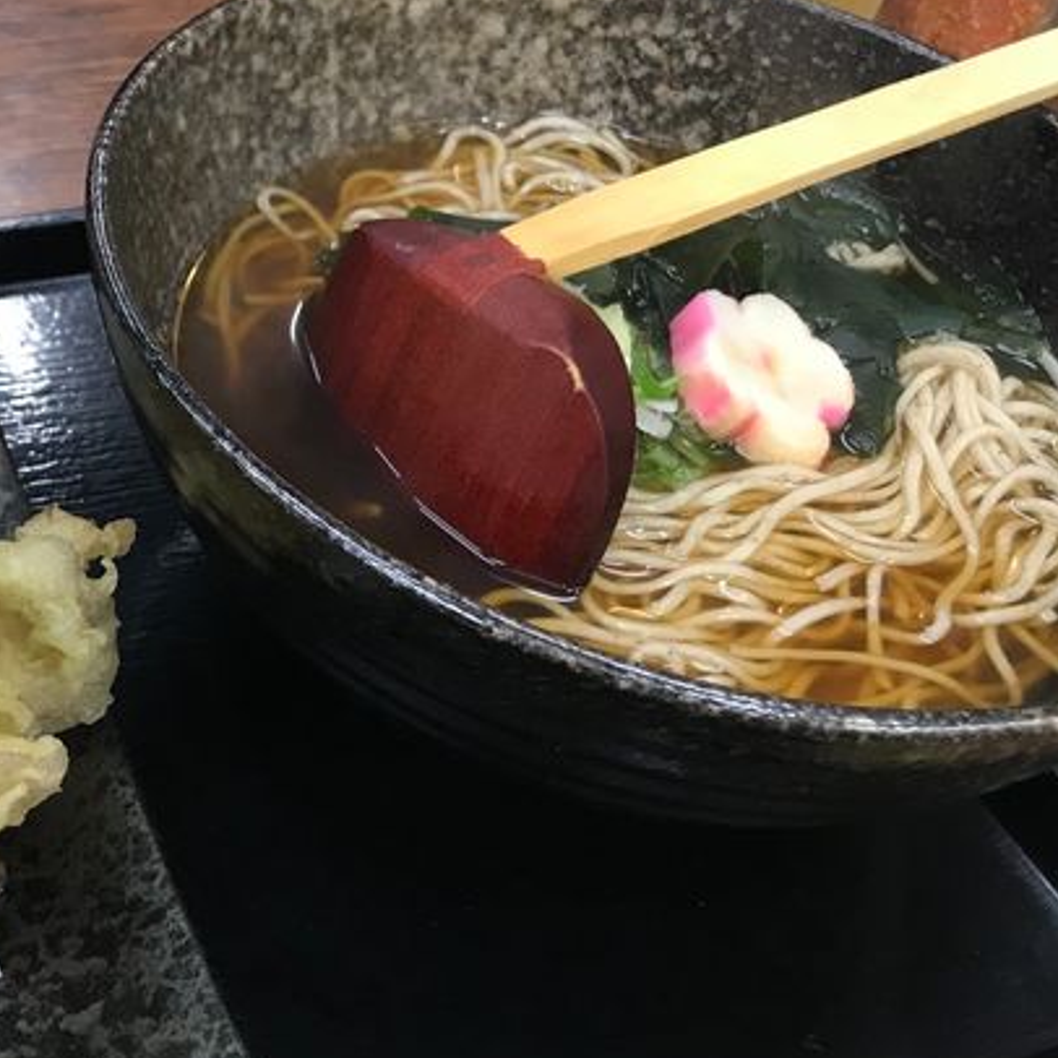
How far is it from the wakame seaweed near (814, 298) over to the point at (50, 486)? Reply in plain English. Answer: The estimated distance from the point at (50, 486) to the wakame seaweed near (814, 298) is 16.1 centimeters.
Hey, which is nearer the camera, the wakame seaweed or the point at (775, 1004)? Reply in plain English. Answer: Between the wakame seaweed and the point at (775, 1004), the one more in the foreground is the point at (775, 1004).
Would you say the point at (915, 332) is behind the point at (506, 657), depth-wise, from the camera's view? Write 1 for yes and 0 for no. Answer: 1
